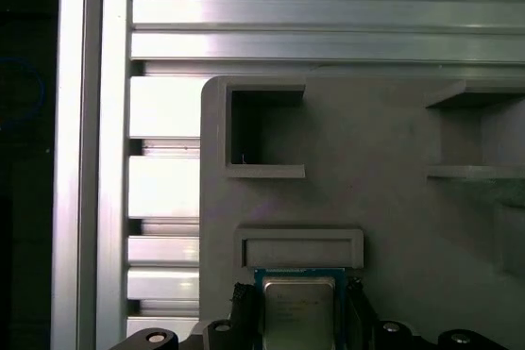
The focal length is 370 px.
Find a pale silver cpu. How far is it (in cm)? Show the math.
Location: (299, 303)
Opposite edges: (264, 316), (333, 316)
Apparent size = 333 − 264 = 69 px
Real size ≈ 2.6 cm
Depth = focal length × real size / apparent size = 370 × 2.6 / 69 = 13.9 cm
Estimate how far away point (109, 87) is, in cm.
18.8
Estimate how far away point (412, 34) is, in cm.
18.9
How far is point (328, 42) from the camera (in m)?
0.19
